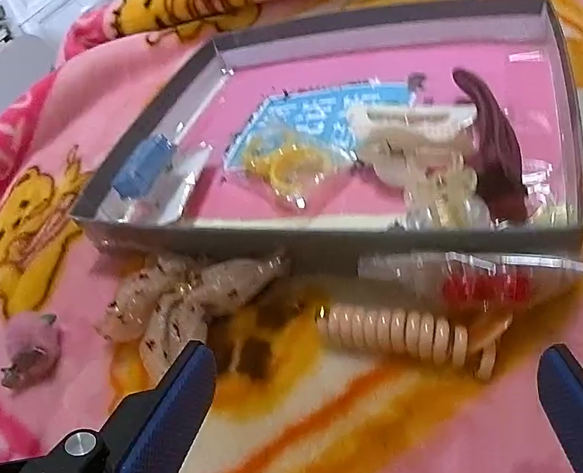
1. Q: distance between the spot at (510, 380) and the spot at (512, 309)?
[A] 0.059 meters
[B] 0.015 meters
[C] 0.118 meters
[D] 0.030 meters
[D] 0.030 meters
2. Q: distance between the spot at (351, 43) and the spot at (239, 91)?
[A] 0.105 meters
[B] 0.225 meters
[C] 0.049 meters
[A] 0.105 meters
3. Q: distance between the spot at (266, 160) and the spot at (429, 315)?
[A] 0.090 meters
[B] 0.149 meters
[B] 0.149 meters
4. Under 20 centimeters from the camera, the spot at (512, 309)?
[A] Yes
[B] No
[A] Yes
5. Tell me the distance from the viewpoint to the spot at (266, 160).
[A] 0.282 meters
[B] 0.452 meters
[A] 0.282 meters
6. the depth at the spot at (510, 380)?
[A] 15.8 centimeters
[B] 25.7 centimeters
[A] 15.8 centimeters
